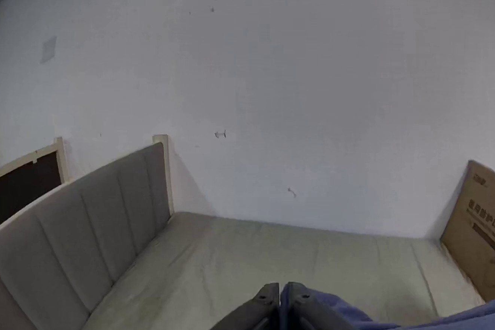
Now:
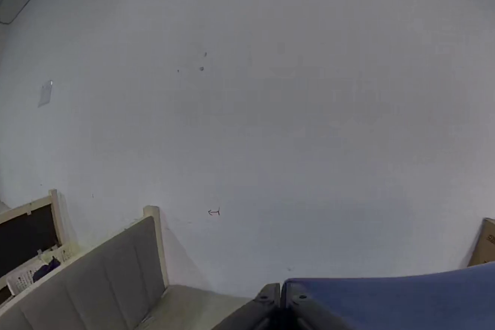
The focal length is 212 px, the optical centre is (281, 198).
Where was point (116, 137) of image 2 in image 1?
[126, 76]
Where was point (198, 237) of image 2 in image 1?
[205, 161]
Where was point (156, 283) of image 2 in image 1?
[163, 210]
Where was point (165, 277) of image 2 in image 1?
[170, 204]
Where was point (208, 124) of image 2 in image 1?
[218, 57]
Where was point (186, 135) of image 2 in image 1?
[196, 67]
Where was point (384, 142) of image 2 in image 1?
[375, 76]
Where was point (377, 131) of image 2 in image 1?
[368, 67]
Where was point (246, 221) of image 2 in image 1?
[250, 143]
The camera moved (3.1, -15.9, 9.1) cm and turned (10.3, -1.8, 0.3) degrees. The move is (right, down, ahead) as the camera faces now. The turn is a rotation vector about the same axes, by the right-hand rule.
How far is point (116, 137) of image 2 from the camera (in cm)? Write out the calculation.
Same point in image 1: (126, 76)
Lens distortion: too large to triangulate
Depth ~ 74.4 cm
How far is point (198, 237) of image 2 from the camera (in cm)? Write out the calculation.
Same point in image 1: (205, 161)
Lens distortion: too large to triangulate
Depth ~ 82.7 cm
